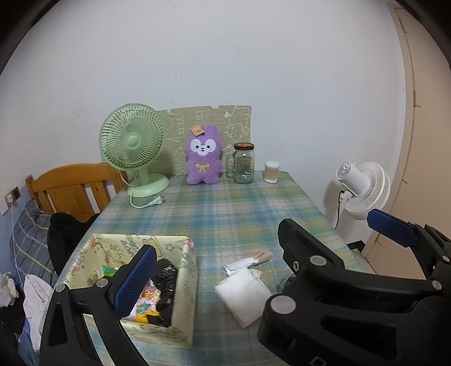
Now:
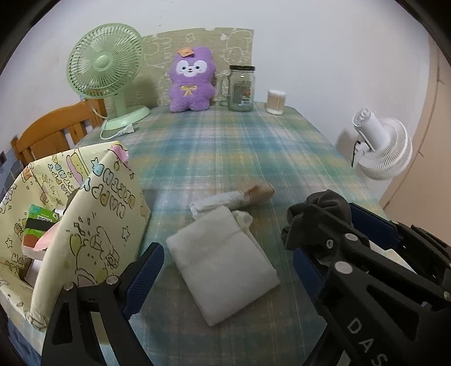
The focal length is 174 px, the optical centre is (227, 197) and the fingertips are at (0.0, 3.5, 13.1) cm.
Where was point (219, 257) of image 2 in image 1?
[246, 293]
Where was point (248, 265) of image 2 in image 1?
[261, 296]
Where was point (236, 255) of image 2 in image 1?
[254, 292]
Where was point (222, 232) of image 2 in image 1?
[246, 281]
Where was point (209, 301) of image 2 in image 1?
[244, 314]
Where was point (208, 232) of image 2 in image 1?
[238, 281]
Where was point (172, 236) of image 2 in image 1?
[218, 285]
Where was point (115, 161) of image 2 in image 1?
[189, 249]
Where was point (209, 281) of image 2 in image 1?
[242, 305]
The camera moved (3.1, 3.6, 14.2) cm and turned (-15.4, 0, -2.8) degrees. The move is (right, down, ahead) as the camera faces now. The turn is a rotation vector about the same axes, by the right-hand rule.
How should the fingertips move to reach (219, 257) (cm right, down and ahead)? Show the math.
In image 1: (246, 293)
Lens distortion: too large to triangulate
Depth ≈ 13.6 cm
Right of the camera ≈ -0.7 cm
Down from the camera ≈ 4.9 cm
Offset = (right, down, depth) − fingertips = (-0.7, 4.9, 13.6) − (0.0, 3.5, 13.1) = (-0.7, 1.4, 0.5) cm
Between the fingers? maybe
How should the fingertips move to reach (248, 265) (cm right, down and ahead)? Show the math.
In image 1: (261, 296)
Lens distortion: too large to triangulate
Depth ≈ 13.3 cm
Right of the camera ≈ 1.7 cm
Down from the camera ≈ 5.5 cm
Offset = (right, down, depth) − fingertips = (1.7, 5.5, 13.3) − (0.0, 3.5, 13.1) = (1.7, 2.0, 0.2) cm
Between the fingers? no
